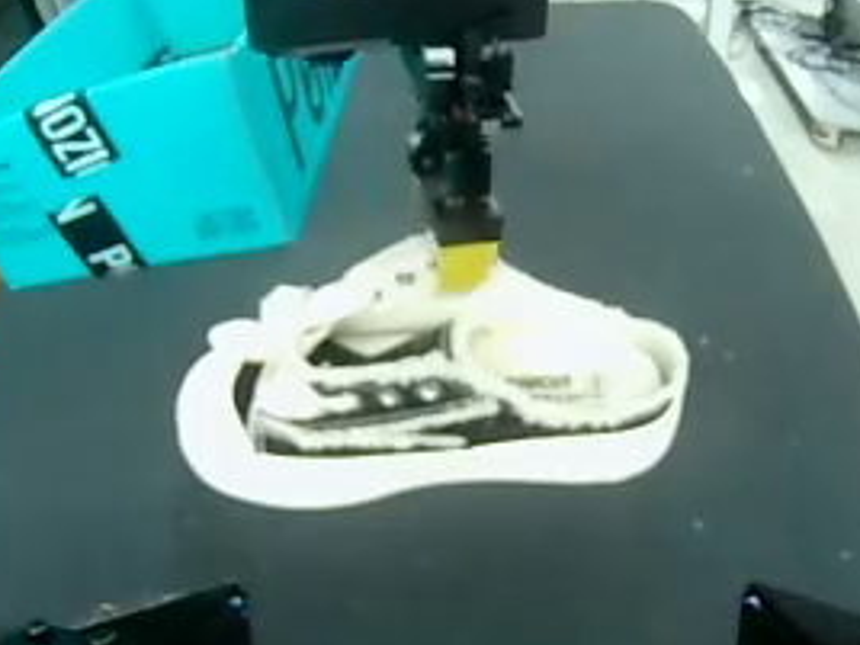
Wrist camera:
Hey, quick question: would the sneaker at 377,383 be narrow enough for the gripper if the fingers open to 5.6 centimeters? Reply YES or NO.

NO

Relative to the shoebox at 133,142, is the sneaker at 377,383 on the left or the right in the image?

right

For reaching the sneaker at 377,383, does the shoebox at 133,142 go up or down in the picture?

down

